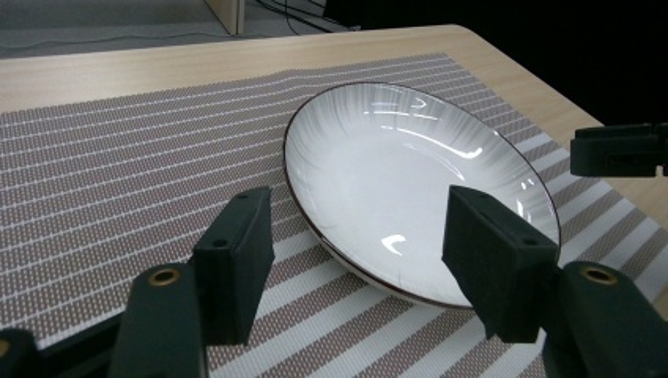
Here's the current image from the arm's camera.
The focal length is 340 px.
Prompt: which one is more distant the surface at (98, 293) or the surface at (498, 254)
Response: the surface at (98, 293)

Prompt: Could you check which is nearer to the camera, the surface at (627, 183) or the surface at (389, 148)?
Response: the surface at (389, 148)

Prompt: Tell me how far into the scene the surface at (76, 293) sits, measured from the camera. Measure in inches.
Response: 6.1 in

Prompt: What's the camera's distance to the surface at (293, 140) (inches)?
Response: 8.3 in

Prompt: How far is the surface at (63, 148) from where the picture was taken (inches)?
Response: 8.0 in

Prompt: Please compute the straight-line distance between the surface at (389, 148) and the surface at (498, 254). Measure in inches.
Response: 7.7 in

